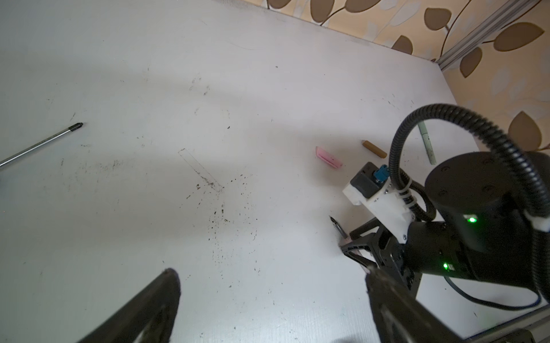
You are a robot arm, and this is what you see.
### How far off is pixel (427, 156) from whoever took this picture in centimetres?
That's 48.5 cm.

### If I'm looking through this camera, how far away is pixel (102, 190) in centimetres?
Close to 24.6 cm.

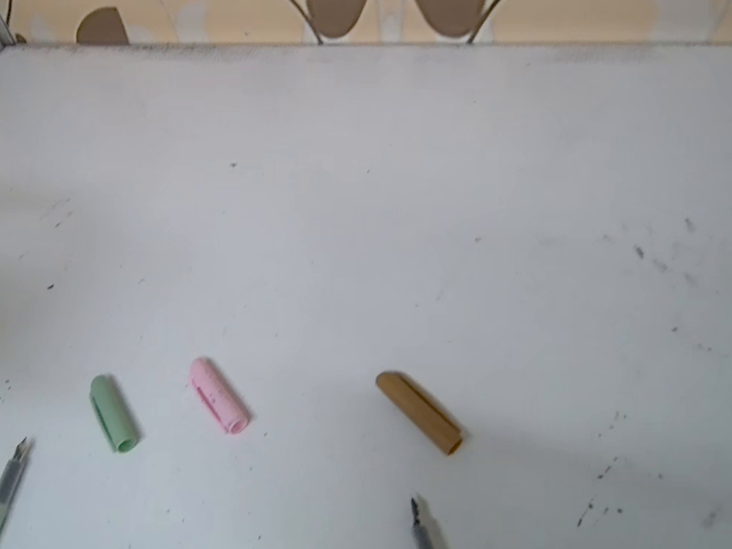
### How far off is pixel (266, 116) from whoever took this picture in centimetres?
That's 48.7 cm.

### If I'm looking through this camera, how far away is pixel (464, 233) in centimetres?
Close to 37.4 cm.

